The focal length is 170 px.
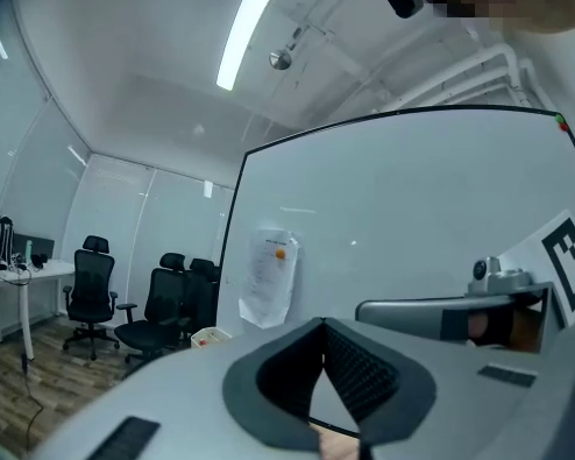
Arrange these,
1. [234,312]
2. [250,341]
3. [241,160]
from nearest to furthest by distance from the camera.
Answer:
[250,341]
[234,312]
[241,160]

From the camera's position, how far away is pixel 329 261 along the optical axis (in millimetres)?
399

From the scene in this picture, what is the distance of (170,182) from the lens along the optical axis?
2.273 meters

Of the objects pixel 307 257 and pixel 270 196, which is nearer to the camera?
pixel 307 257

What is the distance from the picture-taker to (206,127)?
247.5 centimetres

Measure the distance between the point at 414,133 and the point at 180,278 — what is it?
6.904 feet

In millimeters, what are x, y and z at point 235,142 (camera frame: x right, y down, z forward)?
(-861, -1388, 2675)

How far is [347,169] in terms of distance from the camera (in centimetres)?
42.6

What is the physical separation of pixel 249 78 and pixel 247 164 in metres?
2.203

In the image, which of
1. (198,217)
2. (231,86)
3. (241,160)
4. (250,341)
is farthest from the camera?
(241,160)

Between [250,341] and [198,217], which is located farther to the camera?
[198,217]

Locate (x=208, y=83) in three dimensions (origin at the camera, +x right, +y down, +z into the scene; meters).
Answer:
(-1.207, -2.070, 2.058)

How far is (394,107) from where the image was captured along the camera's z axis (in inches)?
46.58

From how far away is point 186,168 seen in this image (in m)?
2.377

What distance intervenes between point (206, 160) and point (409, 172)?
2794mm

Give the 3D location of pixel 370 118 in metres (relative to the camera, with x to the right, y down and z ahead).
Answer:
(0.227, -0.326, 0.417)

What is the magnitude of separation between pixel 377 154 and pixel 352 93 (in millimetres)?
2218

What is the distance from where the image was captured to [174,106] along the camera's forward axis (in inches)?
85.88

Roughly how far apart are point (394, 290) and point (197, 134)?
310.9 centimetres

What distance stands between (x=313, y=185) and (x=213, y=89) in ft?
9.310

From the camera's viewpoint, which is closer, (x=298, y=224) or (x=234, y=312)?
(x=298, y=224)

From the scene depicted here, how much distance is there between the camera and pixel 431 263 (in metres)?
0.265

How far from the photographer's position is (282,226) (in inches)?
20.07
